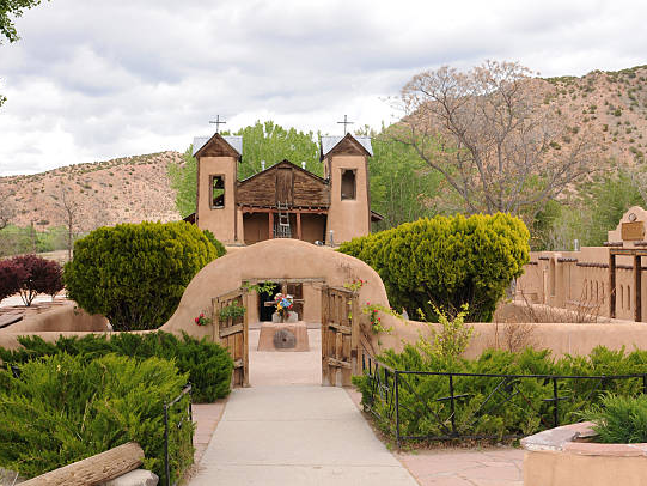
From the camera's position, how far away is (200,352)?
1208 cm

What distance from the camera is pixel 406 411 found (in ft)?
29.1

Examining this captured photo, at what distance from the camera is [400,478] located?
7.49m

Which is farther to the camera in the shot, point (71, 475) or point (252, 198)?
point (252, 198)

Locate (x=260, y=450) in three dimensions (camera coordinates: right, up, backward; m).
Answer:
(-0.89, -2.91, -8.74)

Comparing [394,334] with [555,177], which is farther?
[555,177]

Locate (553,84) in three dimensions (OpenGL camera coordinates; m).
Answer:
(29.32, 20.24, -79.48)

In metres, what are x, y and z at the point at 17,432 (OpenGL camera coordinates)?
(-3.22, -2.00, -6.57)

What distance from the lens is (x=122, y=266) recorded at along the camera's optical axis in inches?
587

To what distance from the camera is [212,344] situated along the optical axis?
12.4m

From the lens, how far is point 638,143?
67.3 metres

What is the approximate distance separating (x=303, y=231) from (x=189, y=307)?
21413mm

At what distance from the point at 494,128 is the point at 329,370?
63.8ft

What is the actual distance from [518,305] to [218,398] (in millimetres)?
10286

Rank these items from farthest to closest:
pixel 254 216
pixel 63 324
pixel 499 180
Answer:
pixel 254 216 > pixel 499 180 > pixel 63 324

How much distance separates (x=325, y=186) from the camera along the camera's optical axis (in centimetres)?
3206

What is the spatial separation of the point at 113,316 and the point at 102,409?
32.4 ft

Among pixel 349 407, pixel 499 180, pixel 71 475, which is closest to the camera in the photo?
pixel 71 475

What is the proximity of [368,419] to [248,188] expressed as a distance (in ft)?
74.6

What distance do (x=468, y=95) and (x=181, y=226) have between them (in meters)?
17.4

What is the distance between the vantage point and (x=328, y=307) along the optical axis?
14.0 m

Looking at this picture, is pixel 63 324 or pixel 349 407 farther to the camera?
pixel 63 324

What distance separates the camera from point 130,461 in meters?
6.39
